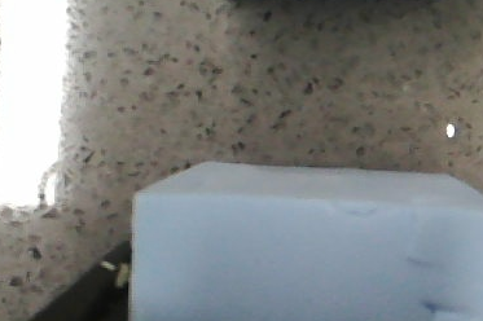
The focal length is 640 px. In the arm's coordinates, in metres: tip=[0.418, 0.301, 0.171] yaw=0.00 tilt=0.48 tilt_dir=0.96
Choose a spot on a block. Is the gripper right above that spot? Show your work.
Block: pixel (311, 302)
Going straight down, the gripper lands at: (316, 286)
Gap right in the image ~ -0.007 m
Gap up in the image ~ 0.003 m
Image right, in the arm's axes = (cos(yaw), sin(yaw)) = (cos(0.00), sin(0.00)) = (1.000, 0.000)
Image up, in the arm's axes = (-sin(yaw), cos(yaw)) = (0.000, 1.000)
Move = gap right * image right + gap up * image up = -0.007 * (1.000, 0.000) + 0.003 * (0.000, 1.000) = (-0.007, 0.003) m
Goal = tip + move = (0.418, 0.301) + (-0.007, 0.003) = (0.411, 0.304) m
Distance to move = sqrt((-0.007)**2 + 0.003**2) = 0.008 m
Lined up (within 0.02 m)? 0.008 < 0.02, so yes
